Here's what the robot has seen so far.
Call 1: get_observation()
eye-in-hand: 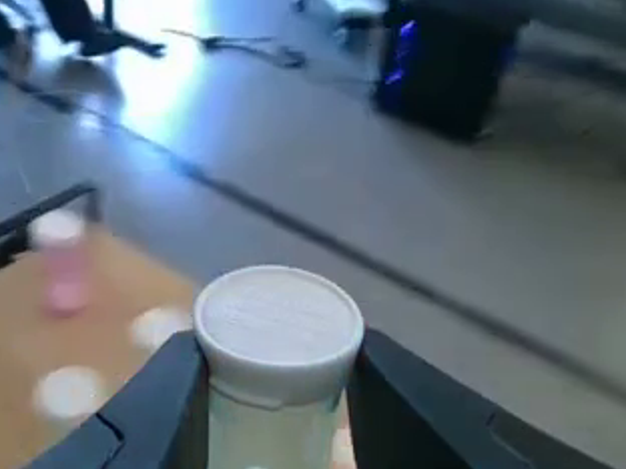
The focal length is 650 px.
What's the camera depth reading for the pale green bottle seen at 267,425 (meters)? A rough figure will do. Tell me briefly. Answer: Looks like 0.1 metres.
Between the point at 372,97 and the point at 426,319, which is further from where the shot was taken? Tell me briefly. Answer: The point at 372,97, it's more distant.
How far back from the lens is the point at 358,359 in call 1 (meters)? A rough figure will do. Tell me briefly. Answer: It's 0.1 metres away.
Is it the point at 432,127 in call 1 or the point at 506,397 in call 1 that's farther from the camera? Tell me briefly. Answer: It would be the point at 432,127 in call 1.
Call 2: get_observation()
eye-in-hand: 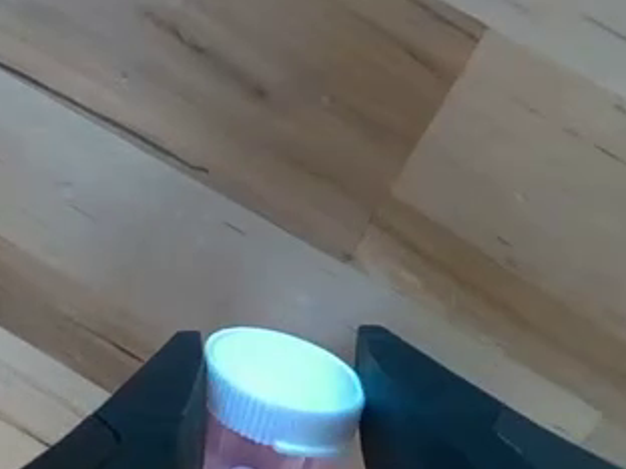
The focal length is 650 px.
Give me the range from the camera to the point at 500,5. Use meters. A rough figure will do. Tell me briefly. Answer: I'd say 0.1 metres.
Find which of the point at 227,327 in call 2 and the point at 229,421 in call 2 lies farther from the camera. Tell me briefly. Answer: Looks like the point at 227,327 in call 2.
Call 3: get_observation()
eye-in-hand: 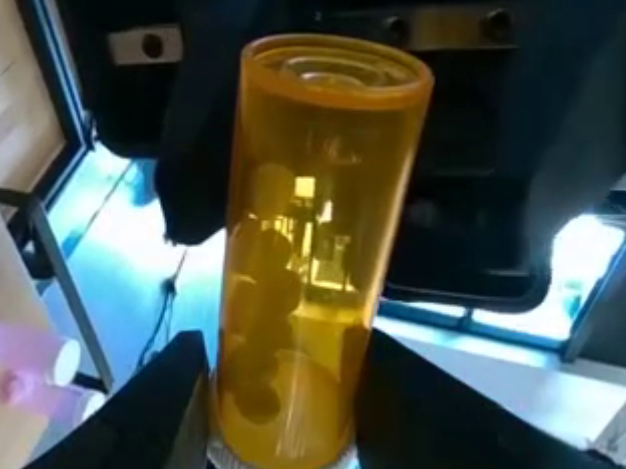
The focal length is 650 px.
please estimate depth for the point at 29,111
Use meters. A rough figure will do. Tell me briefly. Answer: It's about 0.6 metres away.
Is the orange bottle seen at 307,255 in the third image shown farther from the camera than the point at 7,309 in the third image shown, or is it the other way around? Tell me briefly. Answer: That would be the point at 7,309 in the third image shown.
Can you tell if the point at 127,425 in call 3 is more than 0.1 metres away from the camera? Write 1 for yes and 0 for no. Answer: 0
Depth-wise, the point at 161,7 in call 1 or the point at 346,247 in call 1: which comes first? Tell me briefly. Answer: The point at 346,247 in call 1 is nearer.
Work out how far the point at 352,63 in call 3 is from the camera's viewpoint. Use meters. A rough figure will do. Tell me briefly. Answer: 0.1 metres, roughly.
